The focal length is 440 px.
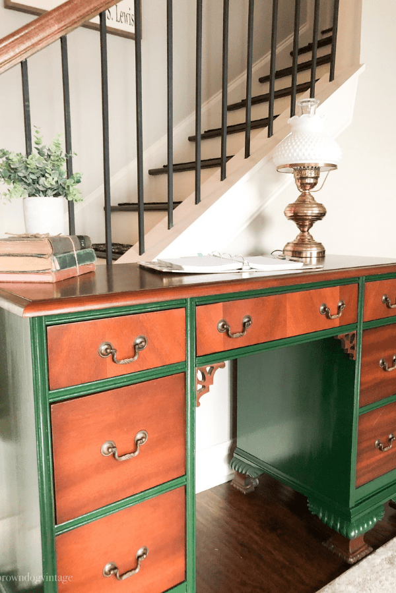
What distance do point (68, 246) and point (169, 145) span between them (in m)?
0.60

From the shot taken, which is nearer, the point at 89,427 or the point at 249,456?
the point at 89,427

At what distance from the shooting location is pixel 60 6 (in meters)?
1.16

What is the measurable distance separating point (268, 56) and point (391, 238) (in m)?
1.70

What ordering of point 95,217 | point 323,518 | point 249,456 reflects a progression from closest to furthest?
point 323,518 → point 249,456 → point 95,217

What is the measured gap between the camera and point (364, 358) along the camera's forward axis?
1366 millimetres

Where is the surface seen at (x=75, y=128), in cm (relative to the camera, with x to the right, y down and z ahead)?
(-65, -89, 232)

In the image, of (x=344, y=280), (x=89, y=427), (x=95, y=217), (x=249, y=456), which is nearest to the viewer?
(x=89, y=427)

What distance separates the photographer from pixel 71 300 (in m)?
0.73

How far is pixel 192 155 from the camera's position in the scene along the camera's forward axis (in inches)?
106

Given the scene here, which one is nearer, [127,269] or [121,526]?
[121,526]

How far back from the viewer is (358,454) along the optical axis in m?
1.39

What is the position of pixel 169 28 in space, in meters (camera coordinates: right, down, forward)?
(-0.09, -0.82, 1.34)

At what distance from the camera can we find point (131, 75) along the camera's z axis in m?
2.47

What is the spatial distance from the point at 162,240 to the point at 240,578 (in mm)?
1085

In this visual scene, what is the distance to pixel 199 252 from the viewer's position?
1474mm

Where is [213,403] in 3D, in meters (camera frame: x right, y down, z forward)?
(0.06, 0.44, 1.81)

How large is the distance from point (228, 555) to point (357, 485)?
48cm

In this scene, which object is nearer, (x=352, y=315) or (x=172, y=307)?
(x=172, y=307)

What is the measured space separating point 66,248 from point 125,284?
0.53 ft

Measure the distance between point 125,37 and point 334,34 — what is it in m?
1.21

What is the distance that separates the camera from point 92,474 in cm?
81

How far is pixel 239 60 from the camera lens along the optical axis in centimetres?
287
